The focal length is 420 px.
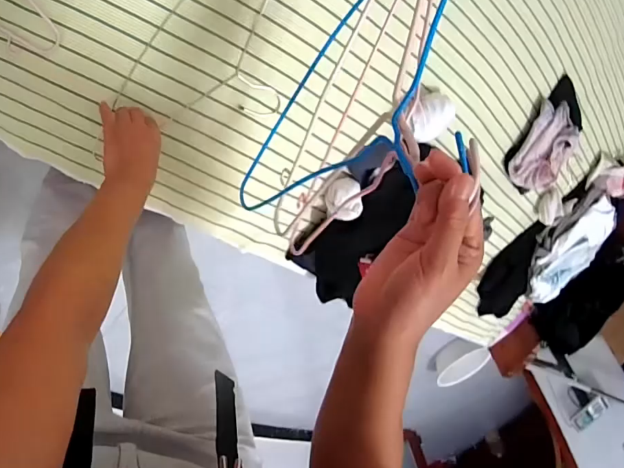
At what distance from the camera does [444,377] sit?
1.963m

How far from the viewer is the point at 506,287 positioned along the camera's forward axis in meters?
1.111

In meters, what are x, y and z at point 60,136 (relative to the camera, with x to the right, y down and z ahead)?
(-0.360, -0.135, 0.519)

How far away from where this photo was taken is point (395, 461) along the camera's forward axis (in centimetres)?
35.4

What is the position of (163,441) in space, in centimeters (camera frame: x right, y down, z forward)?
(-15.6, 25.5, 43.8)

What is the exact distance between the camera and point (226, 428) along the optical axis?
402mm

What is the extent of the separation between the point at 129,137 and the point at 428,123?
1.460 feet

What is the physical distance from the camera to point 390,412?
32.0 centimetres

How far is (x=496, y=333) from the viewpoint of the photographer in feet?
4.443

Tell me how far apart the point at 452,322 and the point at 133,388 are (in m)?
0.924

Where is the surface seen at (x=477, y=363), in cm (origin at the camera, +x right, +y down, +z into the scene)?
(100.9, 77.7, 228.1)

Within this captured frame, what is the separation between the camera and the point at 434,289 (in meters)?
0.260

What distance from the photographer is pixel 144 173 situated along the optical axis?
47.5cm

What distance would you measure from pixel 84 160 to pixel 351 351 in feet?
1.580

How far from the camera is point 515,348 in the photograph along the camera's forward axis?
4.401ft
